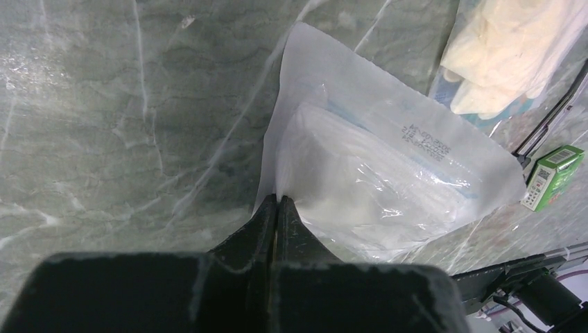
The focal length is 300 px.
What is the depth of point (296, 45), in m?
0.113
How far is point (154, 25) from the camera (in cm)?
9.2
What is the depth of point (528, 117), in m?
0.210
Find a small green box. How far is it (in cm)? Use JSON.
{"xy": [556, 166], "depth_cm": 24.4}
